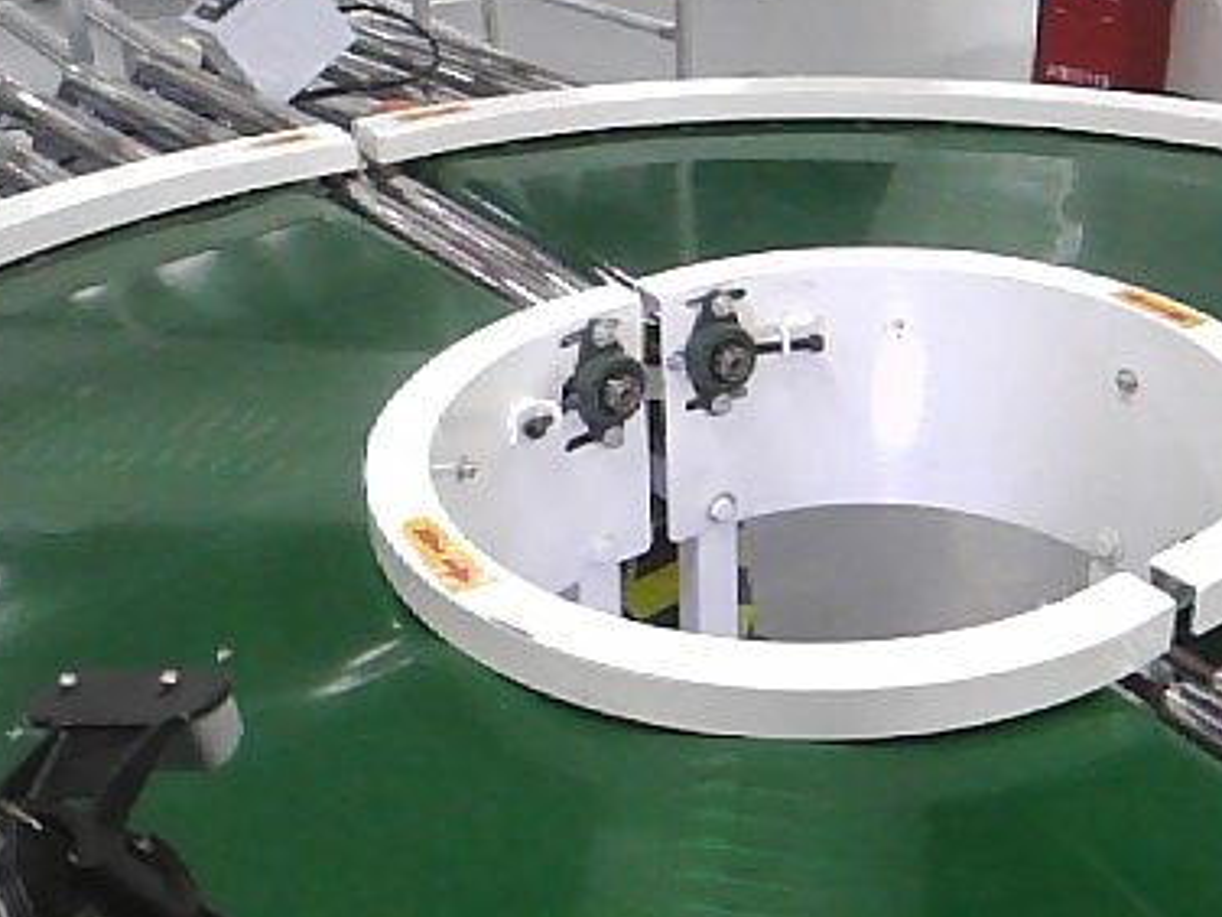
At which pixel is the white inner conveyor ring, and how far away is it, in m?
(797, 492), 1.402 m
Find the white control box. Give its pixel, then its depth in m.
(274, 30), 2.023 m
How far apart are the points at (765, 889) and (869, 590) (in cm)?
170.1
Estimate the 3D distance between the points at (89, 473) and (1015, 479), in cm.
72.6
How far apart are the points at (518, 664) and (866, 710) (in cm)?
19.1
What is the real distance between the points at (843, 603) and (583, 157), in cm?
84.3
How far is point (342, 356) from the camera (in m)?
1.252
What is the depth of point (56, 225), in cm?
145.6
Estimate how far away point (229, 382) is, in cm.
122.0
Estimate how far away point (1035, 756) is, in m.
0.821
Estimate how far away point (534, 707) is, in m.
0.849
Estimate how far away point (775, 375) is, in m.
1.351
